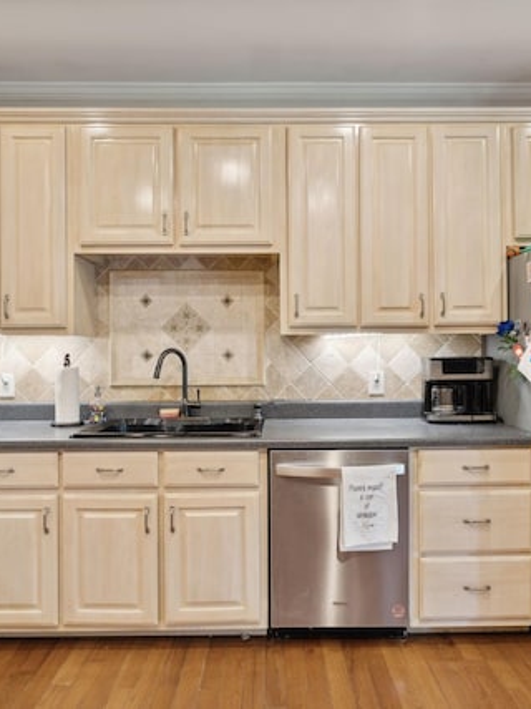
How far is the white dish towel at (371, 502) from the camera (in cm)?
254.9
